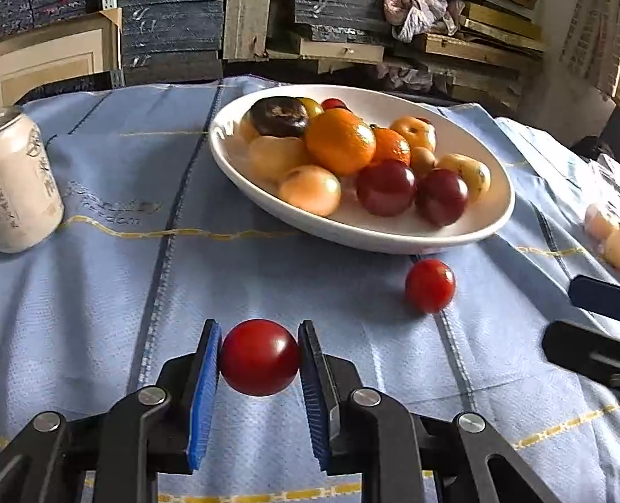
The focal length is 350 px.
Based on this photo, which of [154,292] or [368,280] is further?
[368,280]

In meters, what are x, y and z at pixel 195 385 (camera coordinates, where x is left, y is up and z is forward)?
(0.028, -0.035, 0.082)

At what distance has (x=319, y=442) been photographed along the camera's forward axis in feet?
0.251

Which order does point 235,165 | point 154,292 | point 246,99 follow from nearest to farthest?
1. point 154,292
2. point 235,165
3. point 246,99

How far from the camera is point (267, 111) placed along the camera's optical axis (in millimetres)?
248

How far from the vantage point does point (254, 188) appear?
0.658 ft

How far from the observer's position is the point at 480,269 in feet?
0.764

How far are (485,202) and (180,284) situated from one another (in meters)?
0.233

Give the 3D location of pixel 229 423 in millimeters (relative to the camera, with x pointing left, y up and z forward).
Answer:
(33, -76, 138)

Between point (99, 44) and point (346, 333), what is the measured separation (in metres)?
1.283

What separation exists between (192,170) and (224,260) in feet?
0.354

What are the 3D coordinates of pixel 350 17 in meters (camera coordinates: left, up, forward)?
(-0.188, 0.903, 1.149)

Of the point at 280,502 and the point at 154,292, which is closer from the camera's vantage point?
the point at 280,502

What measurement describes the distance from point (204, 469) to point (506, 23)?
1798 millimetres

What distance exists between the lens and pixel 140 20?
38.37 inches

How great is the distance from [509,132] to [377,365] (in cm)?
48.7

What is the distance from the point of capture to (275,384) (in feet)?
0.365

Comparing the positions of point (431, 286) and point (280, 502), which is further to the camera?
point (431, 286)

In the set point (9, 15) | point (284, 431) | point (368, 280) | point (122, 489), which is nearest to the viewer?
point (122, 489)

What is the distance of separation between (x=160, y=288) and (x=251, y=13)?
1.292 meters

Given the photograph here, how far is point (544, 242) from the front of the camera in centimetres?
26.6

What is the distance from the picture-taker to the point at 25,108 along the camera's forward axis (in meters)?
0.356

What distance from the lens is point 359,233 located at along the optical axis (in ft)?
0.610
